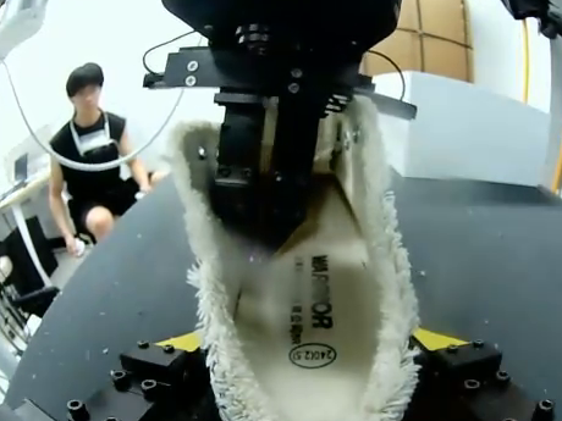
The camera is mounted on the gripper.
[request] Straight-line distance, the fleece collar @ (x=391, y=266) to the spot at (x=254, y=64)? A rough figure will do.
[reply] Close to 10 cm.
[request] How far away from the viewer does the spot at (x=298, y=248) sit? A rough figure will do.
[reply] Estimated at 14 cm.
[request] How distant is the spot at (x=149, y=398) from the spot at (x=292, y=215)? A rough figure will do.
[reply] 10 cm
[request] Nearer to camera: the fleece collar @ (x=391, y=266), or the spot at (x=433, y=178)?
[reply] The fleece collar @ (x=391, y=266) is in front.
